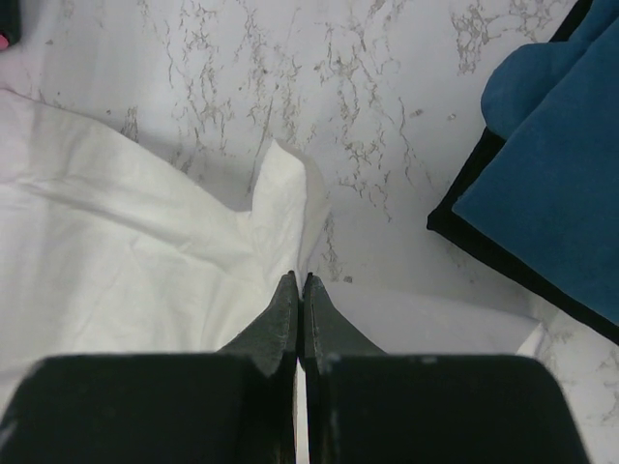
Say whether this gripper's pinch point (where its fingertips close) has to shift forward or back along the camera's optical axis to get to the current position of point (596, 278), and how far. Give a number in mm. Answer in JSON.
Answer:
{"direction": "forward", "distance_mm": 48}

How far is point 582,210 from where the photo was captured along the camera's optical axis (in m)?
0.194

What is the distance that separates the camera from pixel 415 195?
0.962 ft

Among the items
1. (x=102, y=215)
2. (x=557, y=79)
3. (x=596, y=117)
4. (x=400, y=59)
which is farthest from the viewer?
(x=102, y=215)

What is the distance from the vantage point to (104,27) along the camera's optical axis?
39.9cm

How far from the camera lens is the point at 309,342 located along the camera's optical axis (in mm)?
86

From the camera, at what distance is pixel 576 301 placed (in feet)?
0.759

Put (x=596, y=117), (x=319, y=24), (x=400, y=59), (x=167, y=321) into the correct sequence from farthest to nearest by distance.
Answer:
(x=167, y=321) > (x=319, y=24) > (x=400, y=59) > (x=596, y=117)

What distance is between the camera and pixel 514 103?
22.9 cm

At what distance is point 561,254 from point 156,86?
37.3cm

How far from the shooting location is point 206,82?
356 millimetres

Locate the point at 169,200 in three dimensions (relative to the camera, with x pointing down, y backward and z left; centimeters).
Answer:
(-3.2, -36.8, 13.5)

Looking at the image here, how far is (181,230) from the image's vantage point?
1.191ft

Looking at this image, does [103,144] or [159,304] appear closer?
[159,304]

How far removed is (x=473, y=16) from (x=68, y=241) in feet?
1.456

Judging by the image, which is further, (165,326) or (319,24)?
(165,326)

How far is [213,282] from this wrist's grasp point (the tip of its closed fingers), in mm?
220

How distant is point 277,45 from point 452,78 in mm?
153

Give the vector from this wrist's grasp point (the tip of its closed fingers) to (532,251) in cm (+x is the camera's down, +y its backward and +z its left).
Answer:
(-1.0, -6.2, -12.8)

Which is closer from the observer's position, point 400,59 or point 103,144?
point 400,59

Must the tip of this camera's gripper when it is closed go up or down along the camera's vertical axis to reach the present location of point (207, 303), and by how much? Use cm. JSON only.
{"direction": "down", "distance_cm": 4.4}

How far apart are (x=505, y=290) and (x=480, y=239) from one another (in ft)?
0.168

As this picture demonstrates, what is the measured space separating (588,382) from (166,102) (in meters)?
0.419

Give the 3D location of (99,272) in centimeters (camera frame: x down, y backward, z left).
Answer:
(4.1, -39.7, 22.0)

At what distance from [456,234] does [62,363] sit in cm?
26.0

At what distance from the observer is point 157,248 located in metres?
0.372

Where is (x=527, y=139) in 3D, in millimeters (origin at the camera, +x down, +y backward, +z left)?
(-51, -205, -120)
